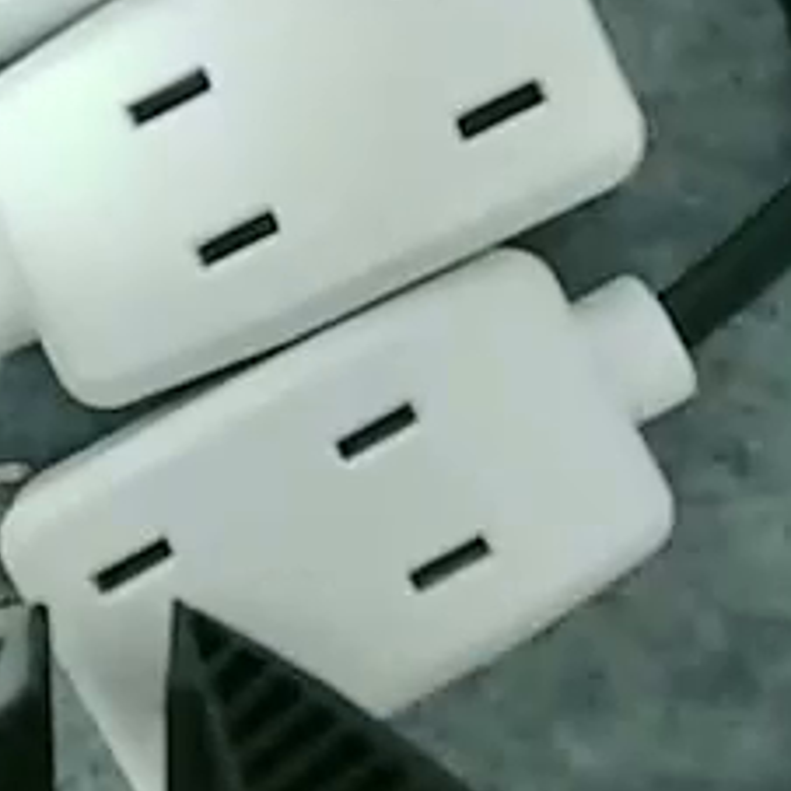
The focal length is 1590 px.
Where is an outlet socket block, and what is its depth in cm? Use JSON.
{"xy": [365, 467], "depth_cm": 11.0}
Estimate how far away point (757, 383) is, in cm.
12.1
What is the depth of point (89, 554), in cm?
11.3
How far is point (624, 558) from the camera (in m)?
0.111
